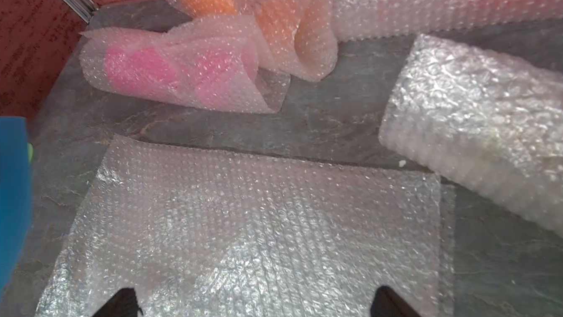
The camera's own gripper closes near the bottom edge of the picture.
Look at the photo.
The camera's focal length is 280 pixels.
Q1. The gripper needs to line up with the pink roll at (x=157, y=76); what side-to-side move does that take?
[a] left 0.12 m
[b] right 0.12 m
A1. a

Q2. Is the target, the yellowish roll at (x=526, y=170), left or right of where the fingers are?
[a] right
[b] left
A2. a

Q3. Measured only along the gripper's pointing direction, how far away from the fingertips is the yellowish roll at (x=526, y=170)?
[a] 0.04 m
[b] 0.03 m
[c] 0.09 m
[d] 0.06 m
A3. c

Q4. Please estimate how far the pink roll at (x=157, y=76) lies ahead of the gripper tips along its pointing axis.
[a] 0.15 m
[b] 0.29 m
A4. b

